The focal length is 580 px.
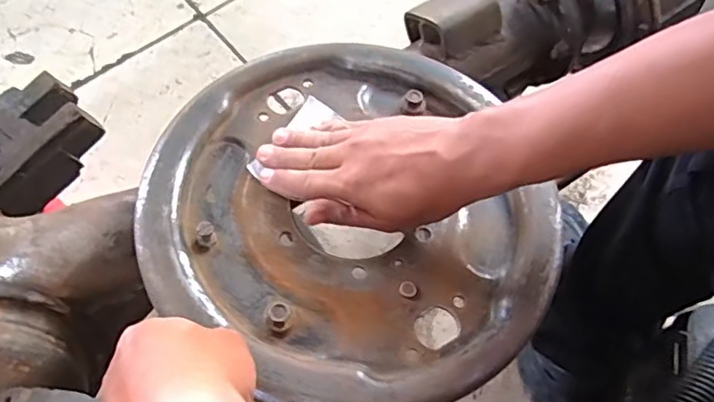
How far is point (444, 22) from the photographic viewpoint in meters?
0.50

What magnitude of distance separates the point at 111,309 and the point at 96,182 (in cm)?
44.2

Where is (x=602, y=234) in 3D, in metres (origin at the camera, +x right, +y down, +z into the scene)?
(0.231, 0.031, 0.546)

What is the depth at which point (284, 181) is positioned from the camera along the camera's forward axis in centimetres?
41.6

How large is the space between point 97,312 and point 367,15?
0.70m

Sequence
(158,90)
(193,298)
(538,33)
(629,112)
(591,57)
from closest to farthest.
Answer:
(629,112)
(193,298)
(538,33)
(591,57)
(158,90)

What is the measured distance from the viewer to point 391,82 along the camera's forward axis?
0.49 metres

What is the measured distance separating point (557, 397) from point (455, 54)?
0.40m

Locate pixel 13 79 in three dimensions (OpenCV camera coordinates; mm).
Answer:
(-537, -190, 901)

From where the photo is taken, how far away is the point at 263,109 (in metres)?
0.47

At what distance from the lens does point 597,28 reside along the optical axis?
1.945ft

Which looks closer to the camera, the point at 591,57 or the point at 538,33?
the point at 538,33

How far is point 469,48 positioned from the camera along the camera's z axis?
0.52 metres

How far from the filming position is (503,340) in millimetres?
372

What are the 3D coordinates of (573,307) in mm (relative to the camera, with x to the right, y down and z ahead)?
(224, 110, 597)

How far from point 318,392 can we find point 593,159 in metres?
0.22

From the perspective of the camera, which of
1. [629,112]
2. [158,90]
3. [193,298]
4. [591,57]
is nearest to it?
[629,112]

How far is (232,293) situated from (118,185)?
516 millimetres

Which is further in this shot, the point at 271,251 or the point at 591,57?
the point at 591,57

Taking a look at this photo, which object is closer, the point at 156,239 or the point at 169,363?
the point at 169,363

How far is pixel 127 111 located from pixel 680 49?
77.3cm

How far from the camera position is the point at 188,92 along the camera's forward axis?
0.91m

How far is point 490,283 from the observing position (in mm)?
401
